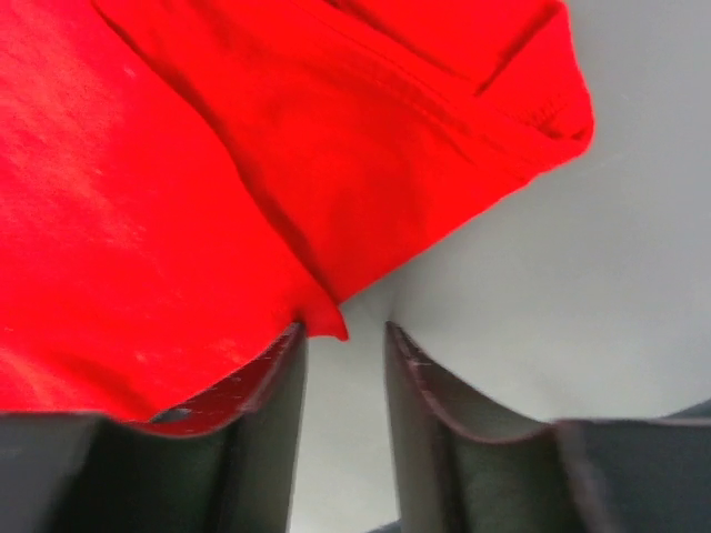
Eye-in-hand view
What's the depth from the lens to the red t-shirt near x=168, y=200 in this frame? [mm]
129 mm
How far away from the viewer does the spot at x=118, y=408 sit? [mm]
159 mm
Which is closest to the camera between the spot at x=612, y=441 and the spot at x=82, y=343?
The spot at x=612, y=441
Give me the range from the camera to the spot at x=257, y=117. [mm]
119 mm
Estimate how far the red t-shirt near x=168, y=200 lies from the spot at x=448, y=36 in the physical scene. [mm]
90 mm
